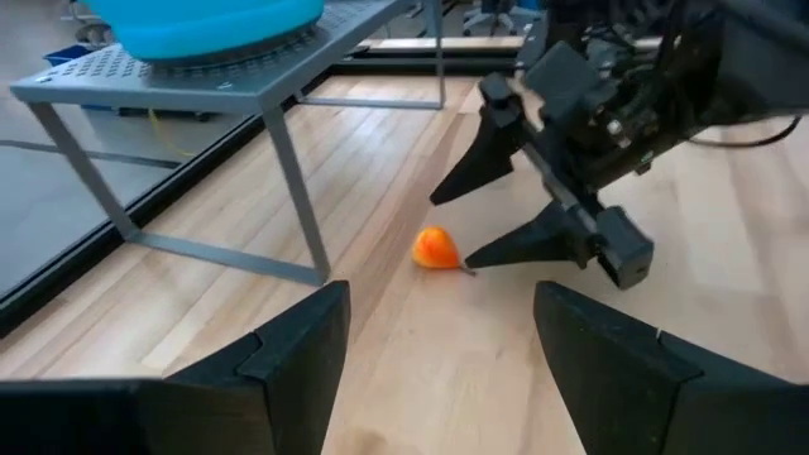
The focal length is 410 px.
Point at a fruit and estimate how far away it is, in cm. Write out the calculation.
Position in the image: (437, 248)
Edge pixels: (442, 268), (447, 231)
Apparent size = √((447 - 442)² + (268 - 231)²) = 37 px
Physical size ≈ 2.7 cm
Depth = focal length × physical size / apparent size = 410 × 2.7 / 37 = 29.9 cm
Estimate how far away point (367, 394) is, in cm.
24.5
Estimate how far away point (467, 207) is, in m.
0.369
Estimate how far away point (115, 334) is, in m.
0.306
